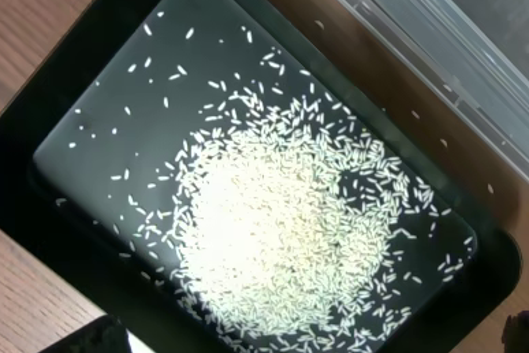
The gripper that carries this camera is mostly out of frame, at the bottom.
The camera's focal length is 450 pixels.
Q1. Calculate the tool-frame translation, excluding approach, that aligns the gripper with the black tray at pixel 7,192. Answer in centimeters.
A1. Shift 17.6 centimeters to the left and 4.6 centimeters down.

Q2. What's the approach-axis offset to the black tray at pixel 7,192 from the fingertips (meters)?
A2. 0.154 meters or so.

